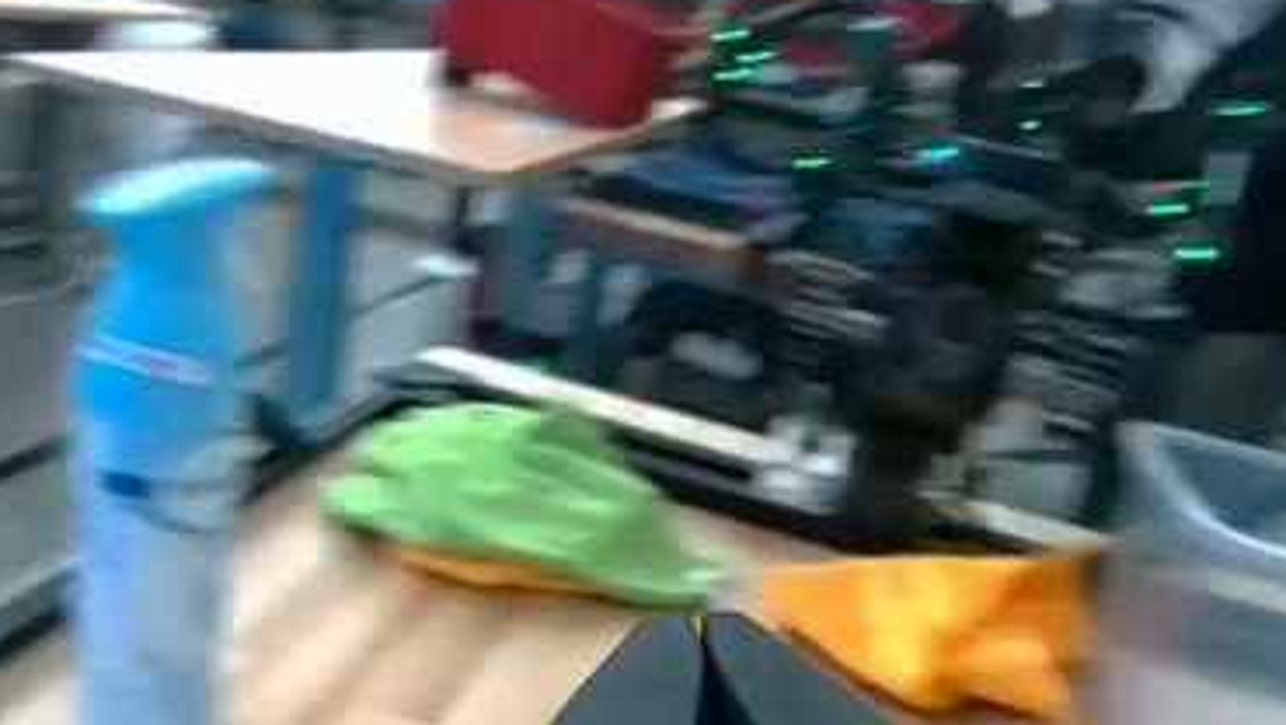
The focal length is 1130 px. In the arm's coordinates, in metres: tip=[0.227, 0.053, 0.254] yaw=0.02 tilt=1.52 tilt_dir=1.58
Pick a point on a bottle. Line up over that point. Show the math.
Bottle: at (151, 374)
Spot straight below the gripper: below the image
Offset right in the image ~ -0.157 m
Offset up in the image ~ 0.285 m
Image right, in the arm's axes = (cos(yaw), sin(yaw)) = (cos(0.02), sin(0.02)) = (1.000, 0.020)
Image up, in the arm's axes = (-sin(yaw), cos(yaw)) = (-0.020, 1.000)
Move = offset right * image right + offset up * image up = -0.157 * (1.000, 0.020) + 0.285 * (-0.020, 1.000) = (-0.163, 0.282) m
New position = tip + move = (0.227, 0.053) + (-0.163, 0.282) = (0.064, 0.335) m
Length of the move = sqrt((-0.163)**2 + 0.282**2) = 0.326 m
Lined up before moving (within 0.02 m)? 0.326 >= 0.02, so no
